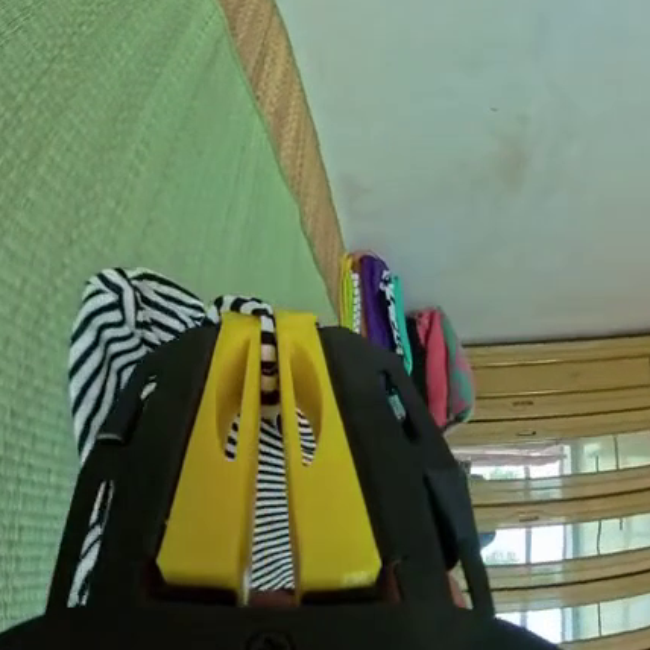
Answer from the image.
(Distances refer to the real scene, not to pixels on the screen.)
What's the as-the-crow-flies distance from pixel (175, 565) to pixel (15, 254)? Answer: 16.2 centimeters
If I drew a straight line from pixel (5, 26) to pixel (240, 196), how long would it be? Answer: 30.9 centimeters
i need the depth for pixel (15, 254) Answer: 15.4 centimeters
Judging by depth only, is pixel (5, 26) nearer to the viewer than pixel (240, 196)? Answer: Yep
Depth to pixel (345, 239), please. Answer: 119.1 centimeters
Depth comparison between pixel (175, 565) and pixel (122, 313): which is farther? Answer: Pixel (122, 313)
